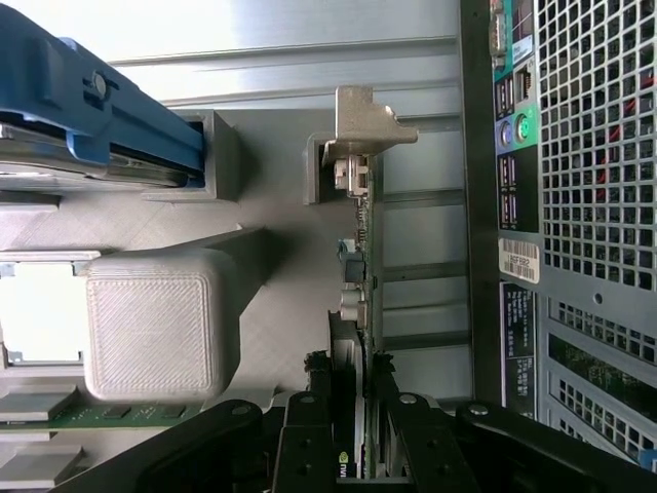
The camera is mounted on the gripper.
distance the surface at <543, 459> and the surface at <363, 38>
(Unit: centimetres)
20.1 centimetres
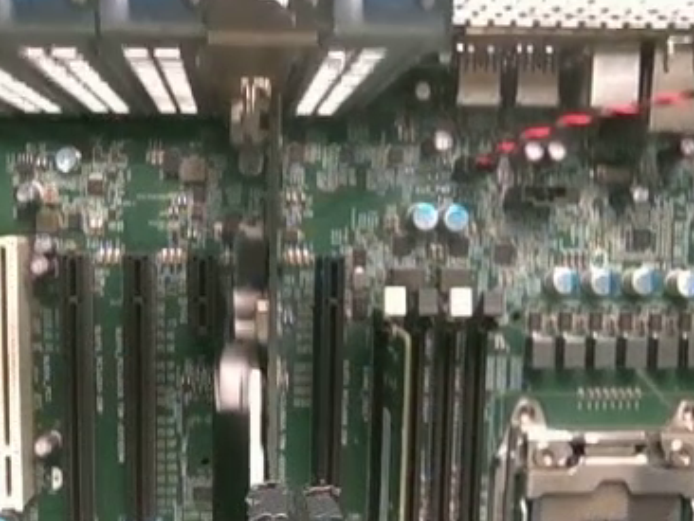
distance the surface at <501, 105> and the surface at <539, 347>
(Unit: centimetres)
7.9 centimetres
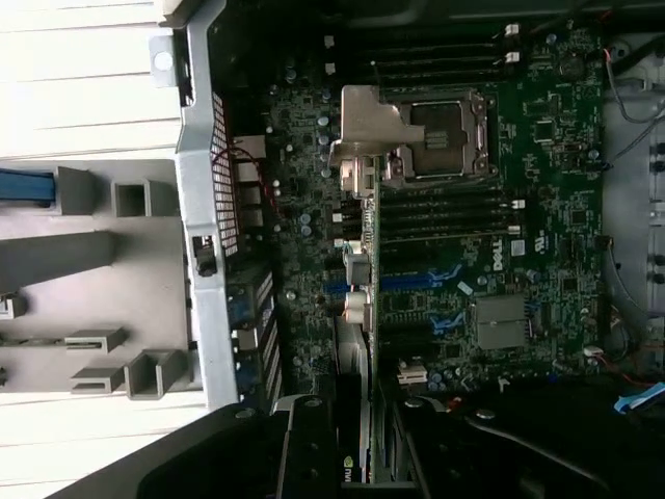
distance the surface at <498, 130> and the surface at <33, 52>
(Unit: centimetres)
39.6 centimetres
